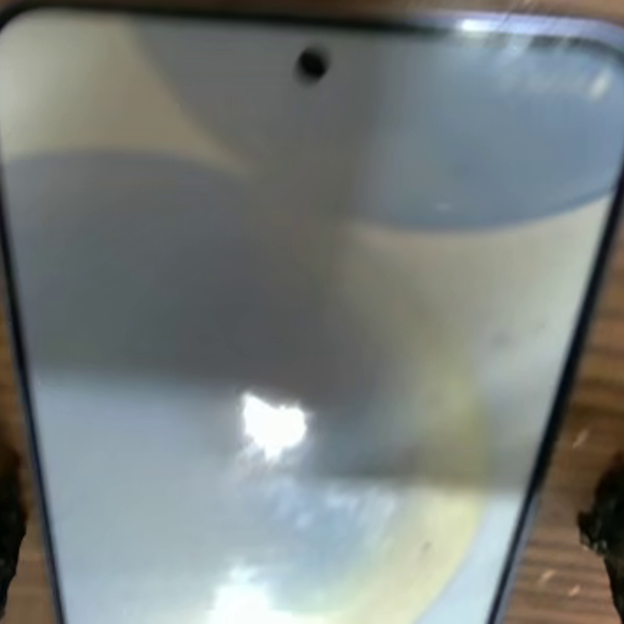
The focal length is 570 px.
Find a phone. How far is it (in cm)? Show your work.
Location: (310, 195)
Endpoints: (7, 310), (583, 327)
Size in the image = √((583 − 7)² + (327 − 310)²) = 576 px
Real size ≈ 8.4 cm
Depth = focal length × real size / size in the image = 570 × 8.4 / 576 = 8.3 cm
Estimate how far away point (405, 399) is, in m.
0.088
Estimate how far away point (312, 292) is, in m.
0.081
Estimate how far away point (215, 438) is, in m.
0.092
